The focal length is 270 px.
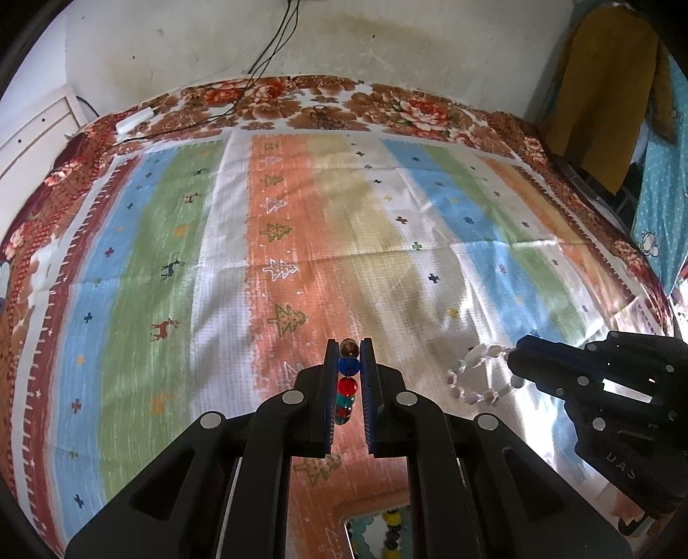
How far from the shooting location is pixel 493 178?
61.4 cm

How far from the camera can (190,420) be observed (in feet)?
0.60

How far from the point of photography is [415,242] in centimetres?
37.5

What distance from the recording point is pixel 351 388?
0.11 meters

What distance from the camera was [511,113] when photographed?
901 millimetres

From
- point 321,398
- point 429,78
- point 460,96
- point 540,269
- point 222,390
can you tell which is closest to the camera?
point 321,398

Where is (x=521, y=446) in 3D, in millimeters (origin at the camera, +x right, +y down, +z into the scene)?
(48, 45, 51)

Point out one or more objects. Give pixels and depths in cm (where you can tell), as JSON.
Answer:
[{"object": "pale white bead bracelet", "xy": [473, 374]}, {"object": "yellow garment", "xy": [602, 99]}, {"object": "small white block", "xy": [134, 119]}, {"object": "wall", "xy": [387, 47]}, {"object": "striped bed cover", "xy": [387, 241], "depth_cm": 36.7}]

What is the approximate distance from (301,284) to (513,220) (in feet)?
1.56

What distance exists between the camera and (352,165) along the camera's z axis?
0.49 m

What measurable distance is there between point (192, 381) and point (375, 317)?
0.20 m

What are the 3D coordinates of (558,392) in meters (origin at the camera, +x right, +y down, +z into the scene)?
(0.103, 0.054, 0.091)

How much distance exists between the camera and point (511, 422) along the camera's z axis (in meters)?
0.22

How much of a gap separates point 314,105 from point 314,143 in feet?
0.88

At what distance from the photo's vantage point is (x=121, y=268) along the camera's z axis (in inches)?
10.37

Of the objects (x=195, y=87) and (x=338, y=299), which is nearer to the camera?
(x=338, y=299)

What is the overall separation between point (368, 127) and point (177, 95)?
68.3cm

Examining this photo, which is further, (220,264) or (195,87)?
(195,87)
